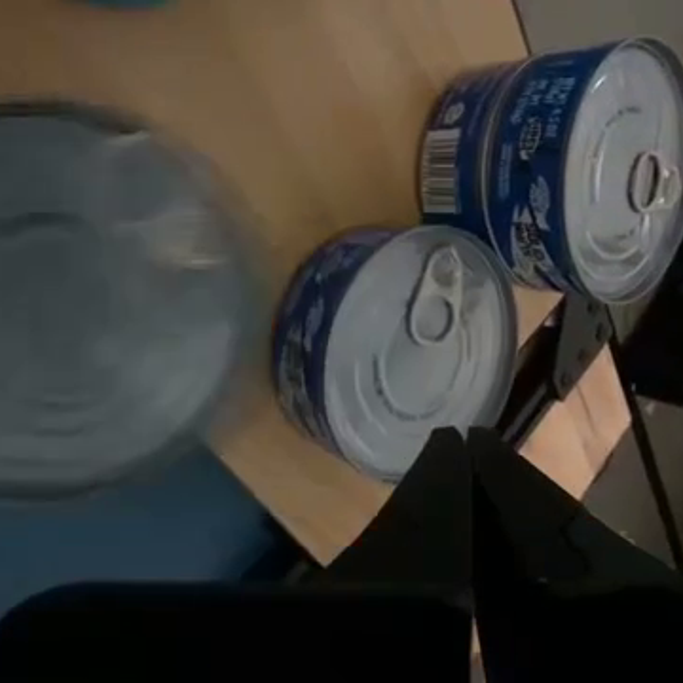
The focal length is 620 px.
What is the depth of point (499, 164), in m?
0.191
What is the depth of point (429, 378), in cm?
19.4
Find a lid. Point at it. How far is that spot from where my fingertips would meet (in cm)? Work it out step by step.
Where the fingertips would meet: pixel (456, 453), depth ≈ 10.9 cm
Lid: pixel (630, 158), depth ≈ 19.8 cm
Ahead = object depth − fingertip depth = 19.8 − 10.9 = 8.9 cm
Right of the fingertips ≈ 6.5 cm
Down from the fingertips ≈ -8.0 cm
Distance = √(ahead² + right² + down²) = √(8.9² + 6.5² + (-8.0)²) = 13.6 cm
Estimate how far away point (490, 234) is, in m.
0.203
